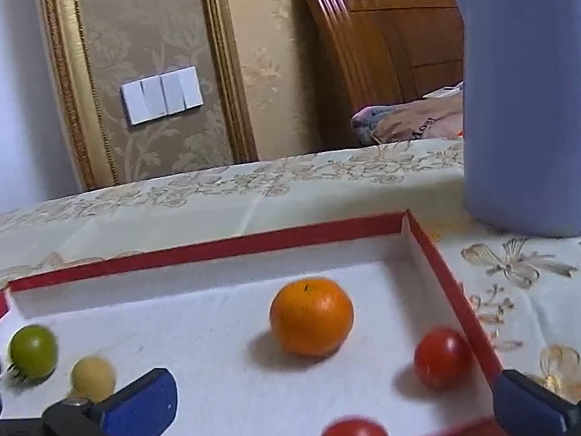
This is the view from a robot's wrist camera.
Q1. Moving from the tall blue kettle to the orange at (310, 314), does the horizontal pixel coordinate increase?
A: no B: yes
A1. A

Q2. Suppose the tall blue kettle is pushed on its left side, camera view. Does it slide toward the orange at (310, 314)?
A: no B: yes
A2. A

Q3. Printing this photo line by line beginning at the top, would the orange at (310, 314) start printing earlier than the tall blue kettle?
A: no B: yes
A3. A

